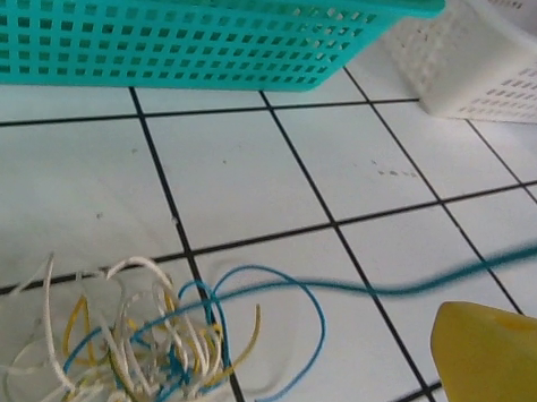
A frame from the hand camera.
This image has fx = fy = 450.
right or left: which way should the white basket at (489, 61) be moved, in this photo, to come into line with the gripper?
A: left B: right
A
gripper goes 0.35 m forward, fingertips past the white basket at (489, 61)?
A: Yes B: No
A
